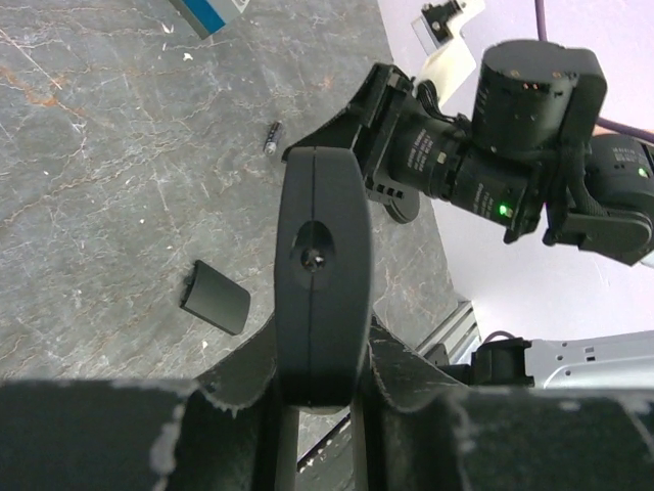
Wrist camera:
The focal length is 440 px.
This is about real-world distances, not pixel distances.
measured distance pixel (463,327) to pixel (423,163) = 0.528 meters
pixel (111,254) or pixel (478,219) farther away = pixel (478,219)
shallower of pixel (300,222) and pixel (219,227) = pixel (300,222)
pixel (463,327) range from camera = 0.781 meters
